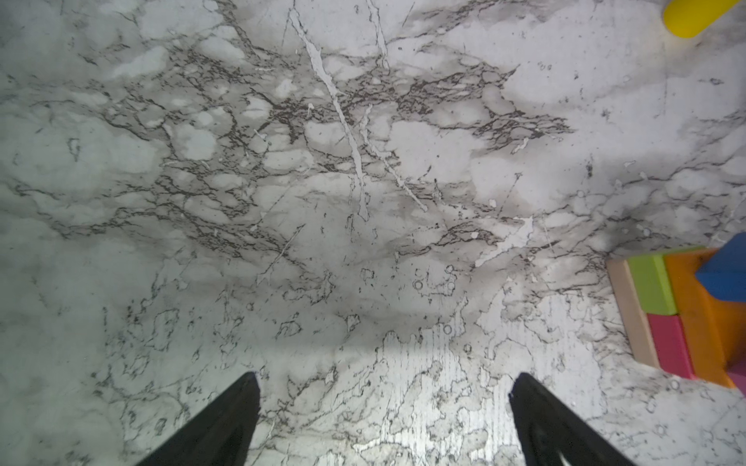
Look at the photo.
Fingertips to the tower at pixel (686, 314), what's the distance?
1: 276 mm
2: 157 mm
2: 157 mm
